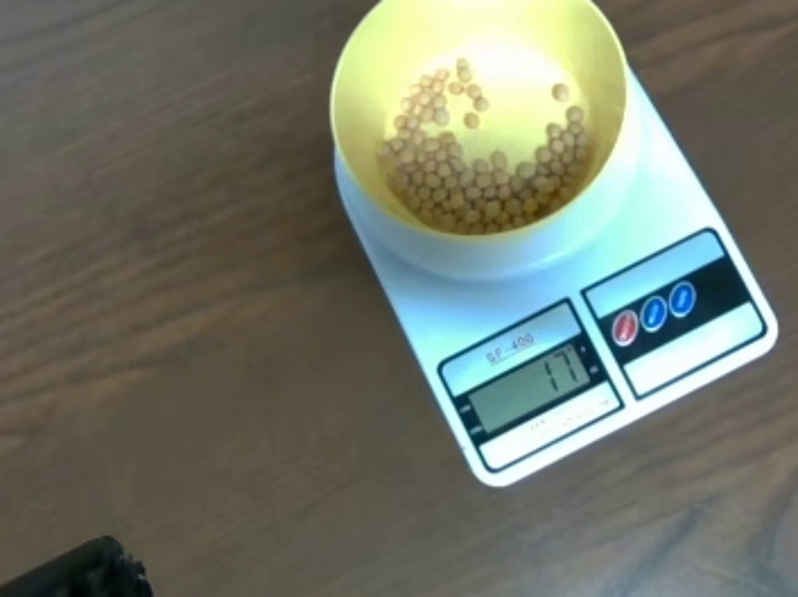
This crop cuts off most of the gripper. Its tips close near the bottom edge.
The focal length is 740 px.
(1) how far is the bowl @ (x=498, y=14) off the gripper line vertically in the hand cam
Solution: Up 5.7 centimetres.
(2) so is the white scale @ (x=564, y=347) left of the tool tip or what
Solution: No.
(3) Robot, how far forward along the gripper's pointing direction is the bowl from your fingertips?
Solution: 26.9 centimetres.
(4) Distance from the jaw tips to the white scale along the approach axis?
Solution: 22.2 centimetres.
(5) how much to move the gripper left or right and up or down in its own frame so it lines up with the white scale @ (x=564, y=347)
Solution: Right 3.0 centimetres / down 7.8 centimetres.
